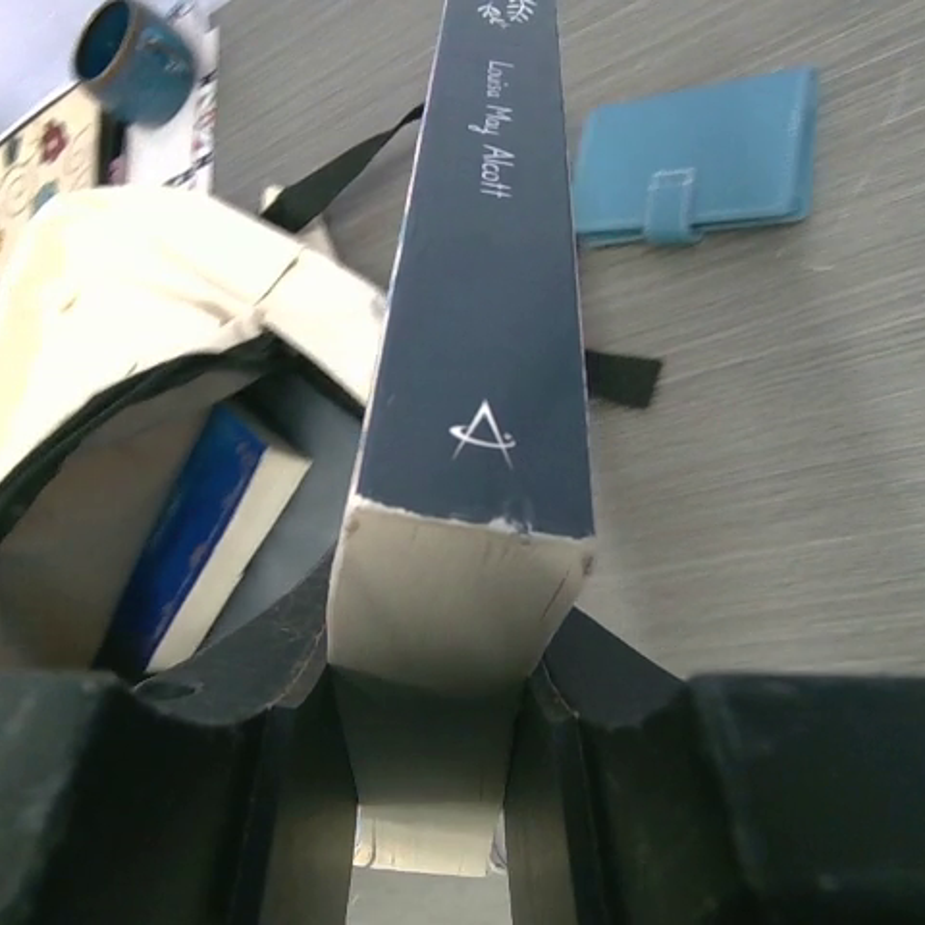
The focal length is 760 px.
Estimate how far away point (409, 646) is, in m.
0.08
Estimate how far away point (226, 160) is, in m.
0.56
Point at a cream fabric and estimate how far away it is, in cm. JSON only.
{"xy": [128, 278], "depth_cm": 47.2}
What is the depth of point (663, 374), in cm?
34.7
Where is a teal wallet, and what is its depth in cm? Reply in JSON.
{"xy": [681, 164], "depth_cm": 34.2}
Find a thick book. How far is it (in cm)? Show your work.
Location: (239, 476)
Edge pixels: (135, 674), (265, 429)
Span in the image = sqrt((265 - 135)^2 + (674 - 429)^2) = 277 px
True span ≈ 16.4 cm
Distance from the camera = focal length * true span / span in the image = 760 * 16.4 / 277 = 45.0 cm
